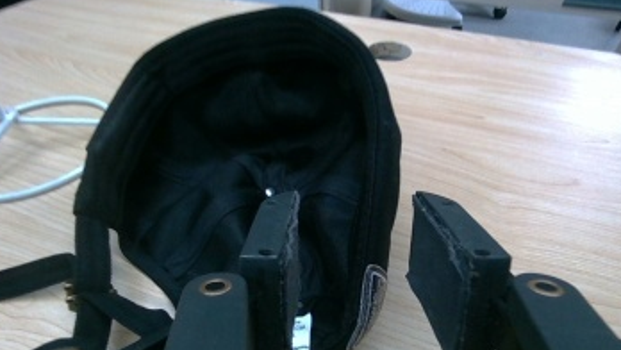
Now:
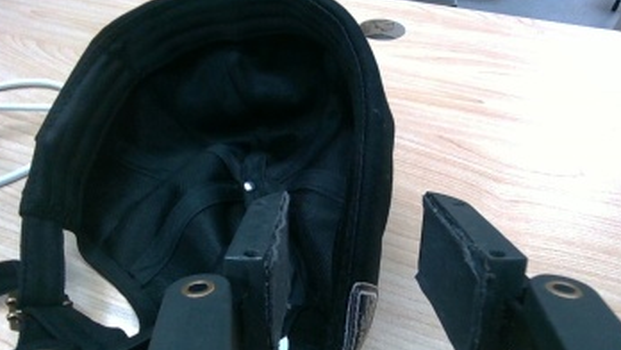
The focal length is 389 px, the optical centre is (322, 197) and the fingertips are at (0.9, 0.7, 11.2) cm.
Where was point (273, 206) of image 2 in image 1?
[285, 205]
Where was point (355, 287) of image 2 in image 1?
[369, 268]
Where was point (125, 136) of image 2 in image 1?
[160, 147]
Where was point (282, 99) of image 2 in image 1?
[300, 114]
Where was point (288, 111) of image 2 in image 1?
[305, 126]
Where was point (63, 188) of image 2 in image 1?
[108, 191]
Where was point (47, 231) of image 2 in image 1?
[96, 228]
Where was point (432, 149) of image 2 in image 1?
[437, 160]
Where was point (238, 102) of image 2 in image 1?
[260, 117]
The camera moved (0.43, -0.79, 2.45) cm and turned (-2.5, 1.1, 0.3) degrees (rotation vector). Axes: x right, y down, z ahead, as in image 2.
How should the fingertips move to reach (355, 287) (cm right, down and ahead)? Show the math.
Same point in image 1: (369, 268)
Lens distortion: small
With the camera's turn undone = (369, 268) rotated by (2.5, -1.1, -0.3) degrees = (361, 250)
Shift in y = 250 - 287 = -37 px
Pixels from centre = 250 - 197 = 53 px
Depth = (focal length * move down - pixels from centre * move ahead) / shift = (389 * (-0.79) - 53 * 2.45) / (-37) = (-307.31 - 129.85) / (-37) = -437.16 / (-37) = 11.8 cm
Right of the camera = (x - centre x) * depth / focal length = (355 - 322) * 11.8 / 389 = 1.0 cm
Down from the camera = (y - centre y) * depth / focal length = (287 - 197) * 11.8 / 389 = 2.7 cm
Offset = (right, down, depth) - fingertips = (1.0, 2.7, 11.8) - (0.9, 0.7, 11.2) = (0.1, 2.0, 0.6) cm
Would the fingertips close on that exact spot? no
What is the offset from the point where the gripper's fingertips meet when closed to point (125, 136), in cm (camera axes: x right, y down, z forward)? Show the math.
Same point in image 1: (160, 147)
Lens distortion: small
With the camera's turn undone = (160, 147) rotated by (2.5, -1.1, -0.3) degrees = (150, 130)
Shift in x = 150 - 125 = 25 px
Pixels from centre = 150 - 322 = -172 px
Depth = (focal length * move right - pixels from centre * move ahead) / shift = (389 * 0.43 - (-172) * 2.45) / 25 = (167.27 - (-421.4)) / 25 = 588.67 / 25 = 23.5 cm
Right of the camera = (x - centre x) * depth / focal length = (125 - 322) * 23.5 / 389 = -11.9 cm
Down from the camera = (y - centre y) * depth / focal length = (136 - 197) * 23.5 / 389 = -3.7 cm
Offset = (right, down, depth) - fingertips = (-11.9, -3.7, 23.5) - (0.9, 0.7, 11.2) = (-12.8, -4.4, 12.3) cm
Would the fingertips close on that exact spot? no
